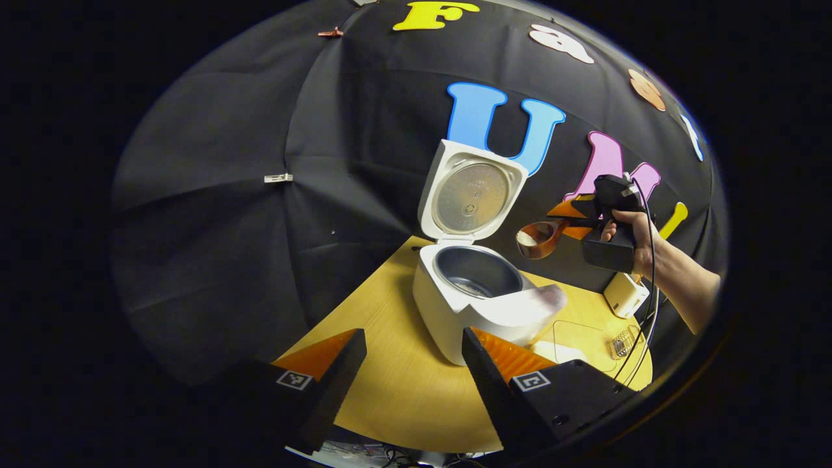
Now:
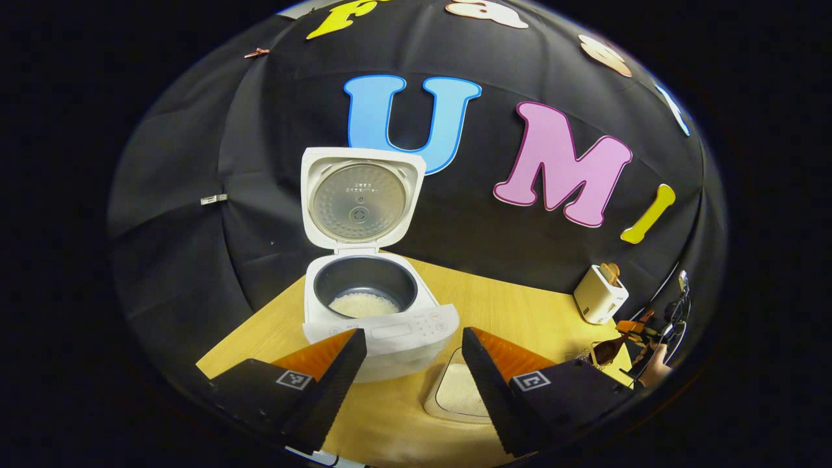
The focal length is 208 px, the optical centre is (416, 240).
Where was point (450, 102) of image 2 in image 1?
[542, 123]
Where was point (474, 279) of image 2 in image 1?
[530, 276]
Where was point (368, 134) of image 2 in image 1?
[467, 137]
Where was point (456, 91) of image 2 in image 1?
[548, 114]
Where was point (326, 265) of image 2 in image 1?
[439, 252]
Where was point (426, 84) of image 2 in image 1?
[524, 104]
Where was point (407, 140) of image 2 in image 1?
[500, 148]
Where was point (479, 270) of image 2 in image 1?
[536, 268]
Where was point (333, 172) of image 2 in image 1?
[464, 167]
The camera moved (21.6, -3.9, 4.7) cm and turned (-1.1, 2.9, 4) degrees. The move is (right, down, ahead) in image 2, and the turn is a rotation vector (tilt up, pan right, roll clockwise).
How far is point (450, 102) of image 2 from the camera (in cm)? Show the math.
Match in image 1: (542, 123)
Lens distortion: too large to triangulate
Depth by eye: about 36.7 cm
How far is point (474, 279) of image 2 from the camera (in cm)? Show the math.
Match in image 1: (530, 276)
Lens distortion: too large to triangulate
Depth by eye: about 69.2 cm
